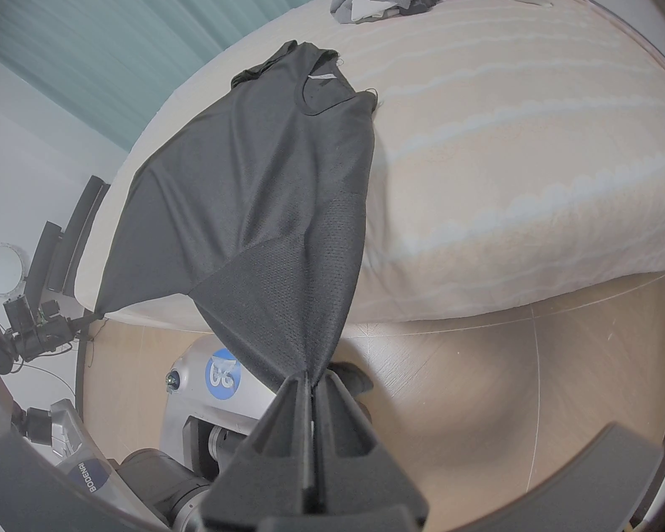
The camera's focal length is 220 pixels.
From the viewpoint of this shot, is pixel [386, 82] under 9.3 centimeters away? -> No
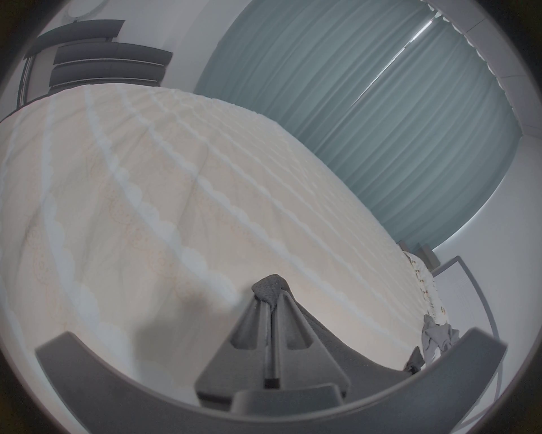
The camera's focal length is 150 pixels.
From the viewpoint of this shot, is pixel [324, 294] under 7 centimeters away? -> No
